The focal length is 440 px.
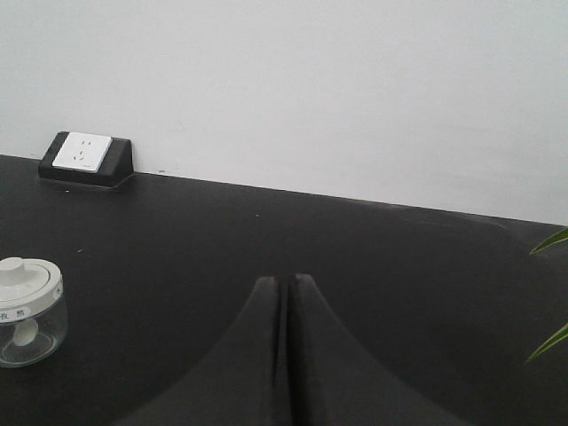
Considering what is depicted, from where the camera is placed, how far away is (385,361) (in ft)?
1.571

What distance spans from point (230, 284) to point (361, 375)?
51.6 centimetres

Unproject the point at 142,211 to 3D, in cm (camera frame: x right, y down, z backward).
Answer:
(-24.1, 2.2, -73.6)

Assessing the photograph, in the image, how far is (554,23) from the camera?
0.709 meters

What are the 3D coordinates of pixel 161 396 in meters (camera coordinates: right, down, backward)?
(-0.020, 0.032, -0.071)

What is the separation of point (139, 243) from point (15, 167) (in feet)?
1.306

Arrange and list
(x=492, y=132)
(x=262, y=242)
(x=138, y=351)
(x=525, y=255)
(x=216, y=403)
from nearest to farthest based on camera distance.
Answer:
(x=216, y=403) → (x=138, y=351) → (x=262, y=242) → (x=525, y=255) → (x=492, y=132)

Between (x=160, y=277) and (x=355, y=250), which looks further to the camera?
(x=355, y=250)

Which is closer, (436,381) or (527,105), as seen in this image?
(436,381)

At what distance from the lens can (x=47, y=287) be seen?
0.414m

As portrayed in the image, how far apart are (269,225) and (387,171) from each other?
26.8 centimetres

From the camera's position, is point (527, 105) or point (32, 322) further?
point (527, 105)

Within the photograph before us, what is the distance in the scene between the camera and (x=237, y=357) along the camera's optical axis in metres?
0.080

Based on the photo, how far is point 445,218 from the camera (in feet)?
2.710

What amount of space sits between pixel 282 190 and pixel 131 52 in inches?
14.93

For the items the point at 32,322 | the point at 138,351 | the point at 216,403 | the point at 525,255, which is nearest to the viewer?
the point at 216,403

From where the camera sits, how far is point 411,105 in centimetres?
78.7

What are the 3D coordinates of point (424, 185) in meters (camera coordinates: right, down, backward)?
(0.268, -0.026, -0.849)

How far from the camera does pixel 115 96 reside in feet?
2.755

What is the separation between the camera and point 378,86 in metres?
0.779

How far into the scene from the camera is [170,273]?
0.585 metres

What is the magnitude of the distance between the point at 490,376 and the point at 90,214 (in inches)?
24.02

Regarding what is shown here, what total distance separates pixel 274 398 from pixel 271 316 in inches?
1.15
